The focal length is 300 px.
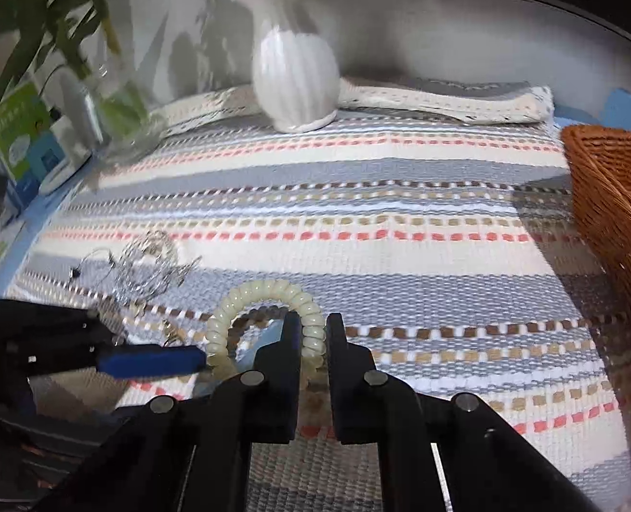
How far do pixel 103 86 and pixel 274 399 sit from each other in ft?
1.366

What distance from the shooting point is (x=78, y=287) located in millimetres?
211

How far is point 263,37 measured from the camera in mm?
225

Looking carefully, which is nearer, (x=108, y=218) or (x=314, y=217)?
(x=314, y=217)

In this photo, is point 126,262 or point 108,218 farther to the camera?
point 108,218

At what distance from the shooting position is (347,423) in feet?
0.228

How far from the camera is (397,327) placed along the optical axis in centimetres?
14.7

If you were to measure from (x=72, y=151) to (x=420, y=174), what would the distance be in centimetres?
64.0

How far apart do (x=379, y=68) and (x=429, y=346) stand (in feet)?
1.198

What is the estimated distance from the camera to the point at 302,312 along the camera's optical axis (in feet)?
0.425

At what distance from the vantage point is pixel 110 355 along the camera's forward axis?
111 millimetres

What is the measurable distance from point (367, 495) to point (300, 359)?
7.5 cm

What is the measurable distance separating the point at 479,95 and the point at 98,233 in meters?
0.477

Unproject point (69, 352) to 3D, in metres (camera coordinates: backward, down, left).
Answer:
(-0.097, 0.046, 0.114)

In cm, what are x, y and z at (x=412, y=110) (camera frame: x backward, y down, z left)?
(-29.6, -16.6, -11.1)

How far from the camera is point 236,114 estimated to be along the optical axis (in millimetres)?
349

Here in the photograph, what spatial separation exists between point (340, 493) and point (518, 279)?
0.150 metres

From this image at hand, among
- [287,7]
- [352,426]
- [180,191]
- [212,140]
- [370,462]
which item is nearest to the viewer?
[352,426]

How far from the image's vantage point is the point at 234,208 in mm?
235

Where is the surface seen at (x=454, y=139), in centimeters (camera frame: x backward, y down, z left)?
(-24.9, -11.2, -13.6)

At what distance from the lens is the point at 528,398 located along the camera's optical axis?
0.343 feet

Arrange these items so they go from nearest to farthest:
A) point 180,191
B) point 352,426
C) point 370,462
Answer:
point 352,426
point 370,462
point 180,191

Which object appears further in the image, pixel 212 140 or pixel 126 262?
pixel 212 140
